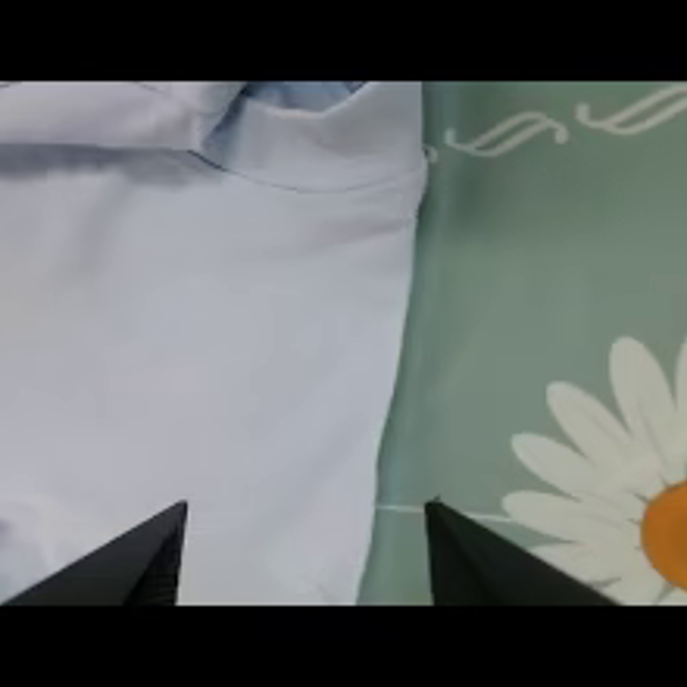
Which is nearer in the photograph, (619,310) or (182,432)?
(619,310)

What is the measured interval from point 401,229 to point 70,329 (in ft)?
0.531

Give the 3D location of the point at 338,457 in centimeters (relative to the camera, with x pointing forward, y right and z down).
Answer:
(27.3, -0.2, 4.4)

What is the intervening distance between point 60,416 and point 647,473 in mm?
253

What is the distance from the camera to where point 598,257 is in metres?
0.214

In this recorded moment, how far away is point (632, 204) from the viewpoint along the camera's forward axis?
205 millimetres

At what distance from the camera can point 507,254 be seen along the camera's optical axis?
0.736 feet

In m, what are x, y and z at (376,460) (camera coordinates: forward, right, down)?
(0.269, 0.012, 0.044)

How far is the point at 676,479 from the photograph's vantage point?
0.223 meters

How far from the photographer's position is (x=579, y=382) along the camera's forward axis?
0.227 meters

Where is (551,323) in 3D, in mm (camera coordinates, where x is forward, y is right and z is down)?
(225, 64, -6)

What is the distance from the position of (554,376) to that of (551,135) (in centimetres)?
7.2

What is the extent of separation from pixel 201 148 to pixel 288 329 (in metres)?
0.072

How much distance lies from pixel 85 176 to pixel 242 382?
4.06 inches

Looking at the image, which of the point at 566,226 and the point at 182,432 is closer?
the point at 566,226

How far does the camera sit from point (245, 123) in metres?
0.247

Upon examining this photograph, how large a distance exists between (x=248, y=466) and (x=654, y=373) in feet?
0.514

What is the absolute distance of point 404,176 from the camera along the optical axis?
23.0cm

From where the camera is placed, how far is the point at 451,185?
0.737 feet

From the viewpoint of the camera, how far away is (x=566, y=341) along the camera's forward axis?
0.739 ft
